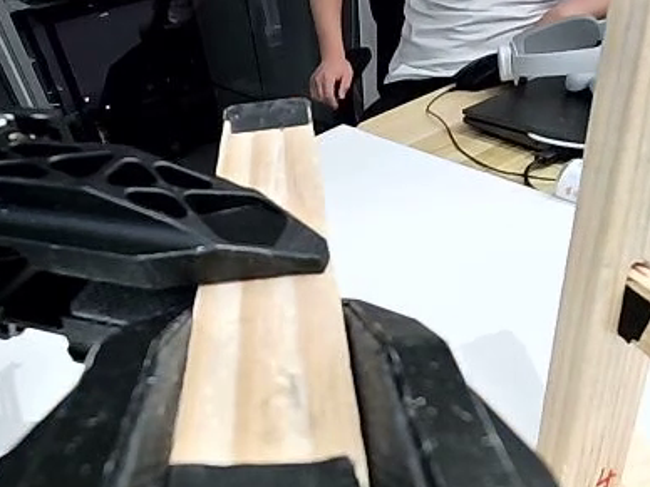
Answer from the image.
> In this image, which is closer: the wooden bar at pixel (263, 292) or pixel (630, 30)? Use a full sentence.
Between the wooden bar at pixel (263, 292) and pixel (630, 30), the lens is nearest to the wooden bar at pixel (263, 292).
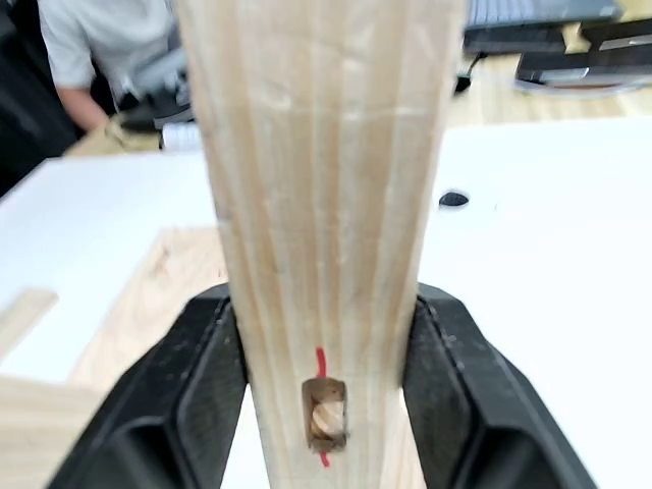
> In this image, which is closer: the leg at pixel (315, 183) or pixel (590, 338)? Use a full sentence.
Between the leg at pixel (315, 183) and pixel (590, 338), the lens is nearest to the leg at pixel (315, 183).
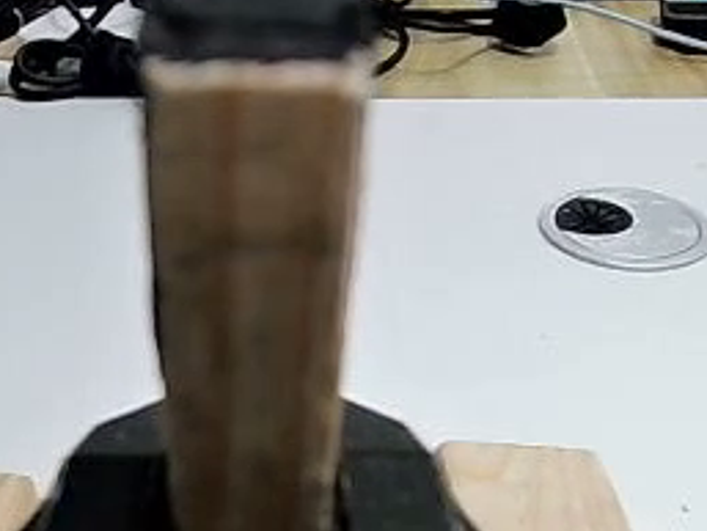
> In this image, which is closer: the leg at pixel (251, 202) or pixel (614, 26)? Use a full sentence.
Between the leg at pixel (251, 202) and pixel (614, 26), the lens is nearest to the leg at pixel (251, 202).
